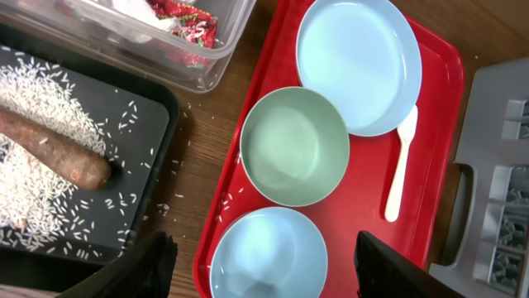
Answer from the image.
Please tell me if, in the camera image, the end effector must shift up or down to be aimed at the blue bowl at (269,253).
Answer: down
Describe the move, relative to the hand, that would put the fingertips at the red wrapper at (186,16). Answer in cm. Roughly is fine. Count right and up and forward as positive.
Answer: [-8, 7, 22]
Straight-line distance, gripper fingertips to the black tray at (157,124), in cm? Roughly is fine.
Answer: 21
How far forward of the tool tip is the blue bowl at (269,253), along the tool axis, in cm? Roughly is fine.
Answer: 15
